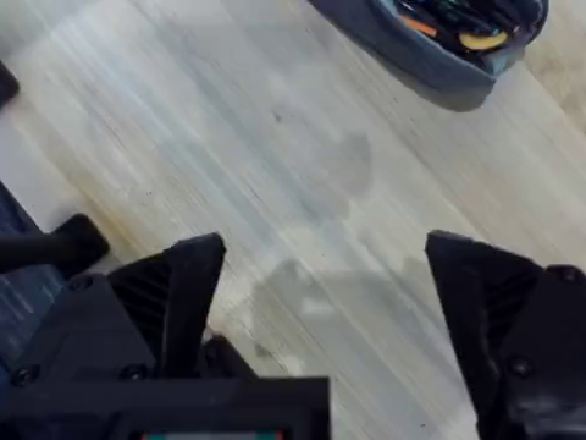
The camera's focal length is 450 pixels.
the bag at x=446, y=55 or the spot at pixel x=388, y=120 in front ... The bag at x=446, y=55.
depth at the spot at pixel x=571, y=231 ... 40.1cm.
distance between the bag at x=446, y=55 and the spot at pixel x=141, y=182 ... 29.5cm.
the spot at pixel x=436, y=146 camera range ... 41.2cm.
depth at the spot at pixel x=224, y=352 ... 41.0cm.
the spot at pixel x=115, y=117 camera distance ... 43.4cm.
